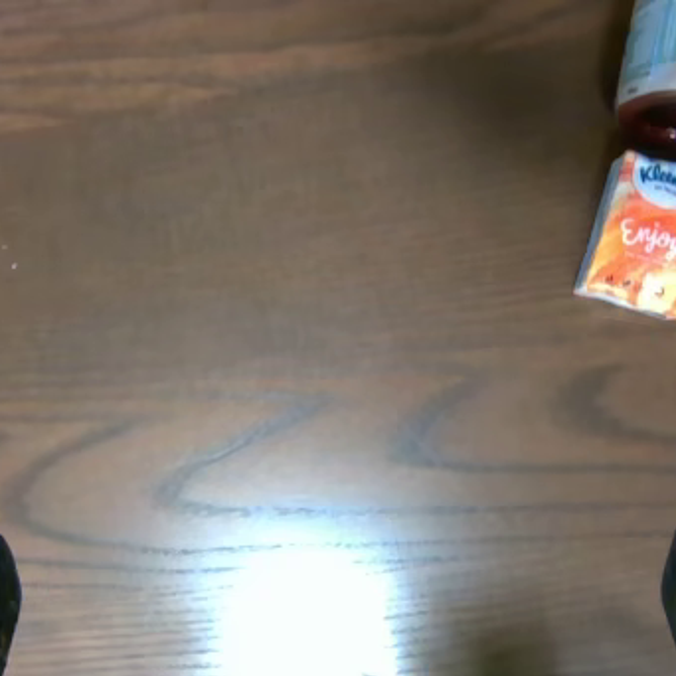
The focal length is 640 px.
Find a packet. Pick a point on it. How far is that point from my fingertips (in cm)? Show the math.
Where the fingertips would meet: pixel (326, 588), depth ≈ 9.5 cm
Packet: pixel (661, 196), depth ≈ 31.0 cm
Forward = object depth - fingertip depth = 31.0 - 9.5 = 21.5 cm
Right of the fingertips ≈ 16.2 cm
Down from the fingertips ≈ -11.1 cm
Straight-line distance = √(forward² + right² + down²) = √(21.5² + 16.2² + (-11.1)²) = 29.1 cm
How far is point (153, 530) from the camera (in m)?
0.371
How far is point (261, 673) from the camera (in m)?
0.364
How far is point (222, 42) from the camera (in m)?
0.367
